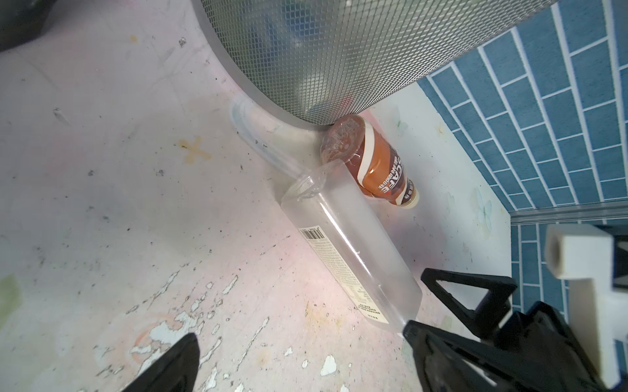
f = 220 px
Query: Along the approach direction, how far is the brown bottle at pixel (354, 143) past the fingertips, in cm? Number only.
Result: 14.7
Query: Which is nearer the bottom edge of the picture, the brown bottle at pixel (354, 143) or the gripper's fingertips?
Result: the gripper's fingertips
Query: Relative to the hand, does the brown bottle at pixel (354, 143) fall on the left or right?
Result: right
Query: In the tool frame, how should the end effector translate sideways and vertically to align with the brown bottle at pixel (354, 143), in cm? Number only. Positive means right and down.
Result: [4.7, -5.1]
